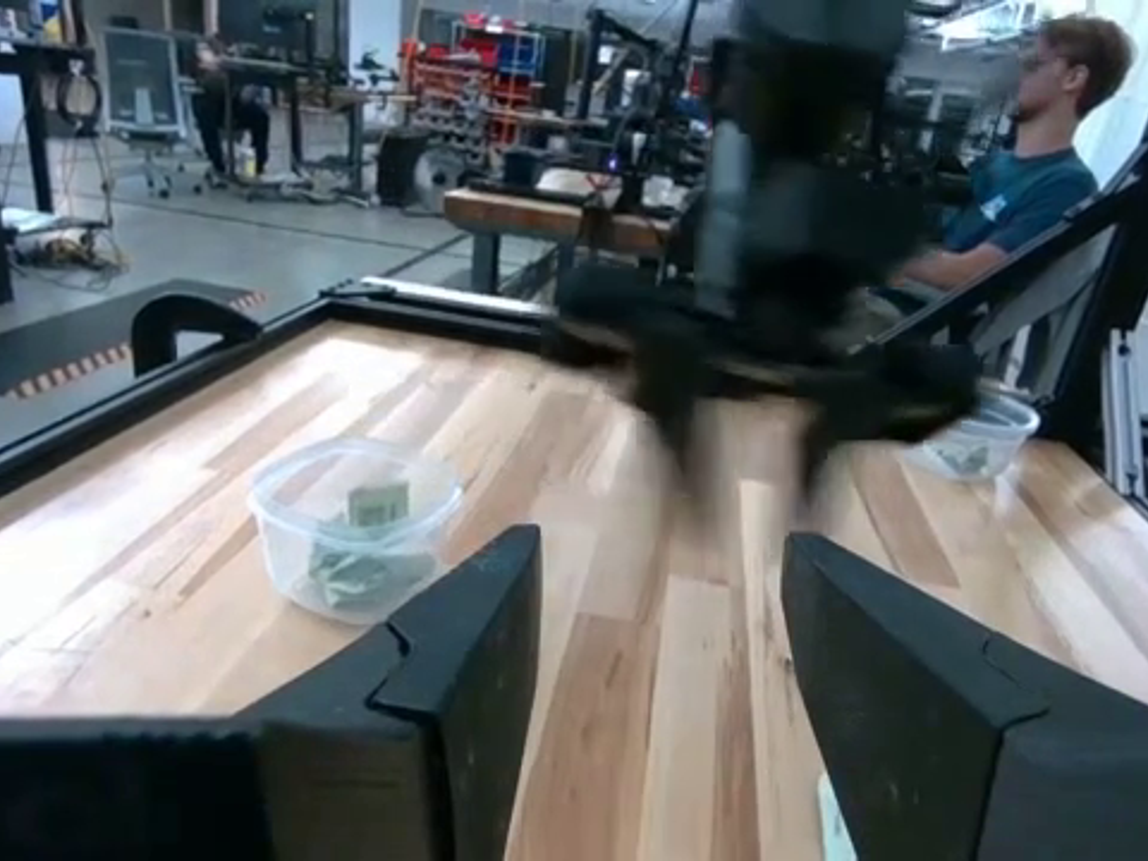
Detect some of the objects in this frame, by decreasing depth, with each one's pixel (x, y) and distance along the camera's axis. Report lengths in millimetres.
standing desk: [281, 77]; 4355 mm
office chair: [147, 104]; 4248 mm
red storage rack: [503, 58]; 3416 mm
clear plastic container: [352, 529]; 343 mm

